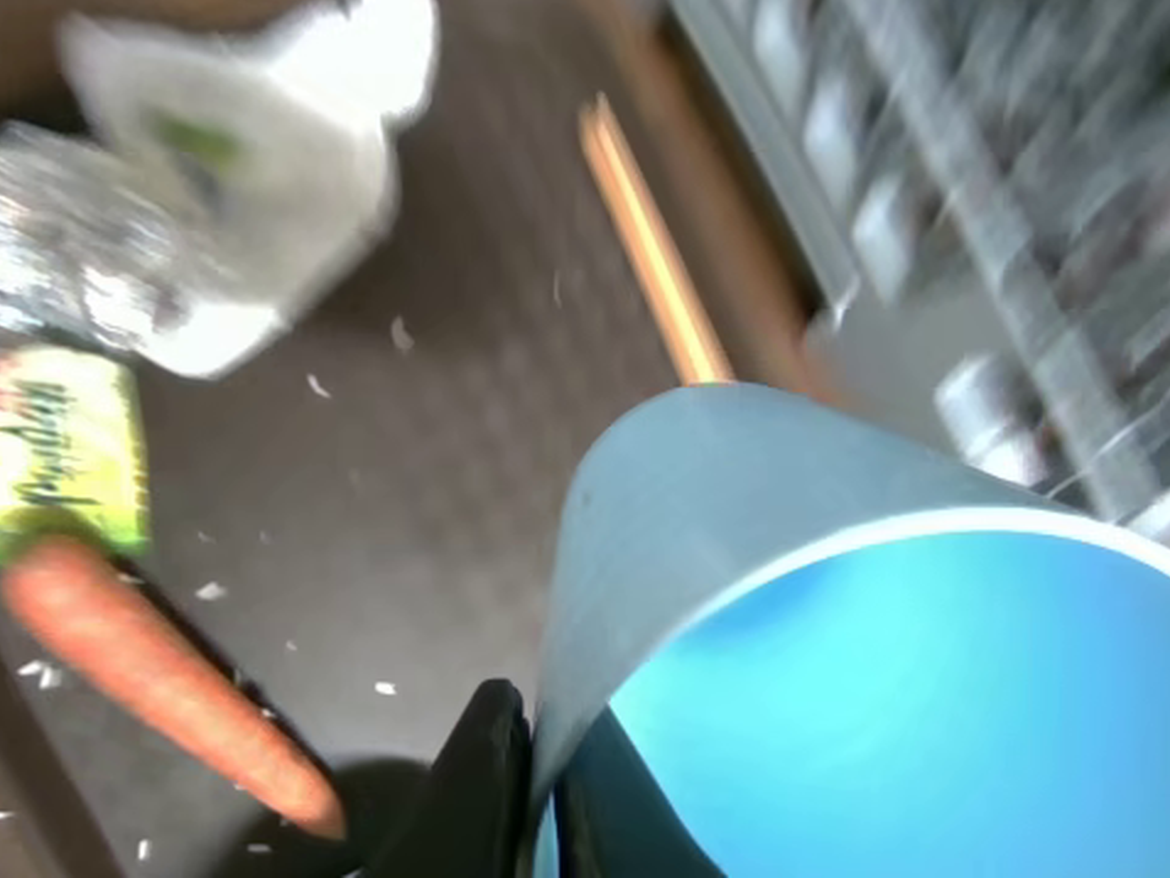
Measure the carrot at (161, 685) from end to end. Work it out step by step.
Physical size ≈ 12.7 cm
Edges: (24, 554), (316, 834)
Size in pixels = √((316 − 24)² + (834 − 554)²) = 405 px
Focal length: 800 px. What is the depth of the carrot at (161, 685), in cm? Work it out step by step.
Distance = focal length × physical size / size in pixels = 800 × 12.7 / 405 = 25.1 cm
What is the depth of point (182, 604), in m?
0.264
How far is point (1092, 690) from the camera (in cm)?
11.1
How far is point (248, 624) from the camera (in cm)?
27.0
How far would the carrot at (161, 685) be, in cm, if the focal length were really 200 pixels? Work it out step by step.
Distance = focal length × physical size / size in pixels = 200 × 12.7 / 405 = 6.3 cm
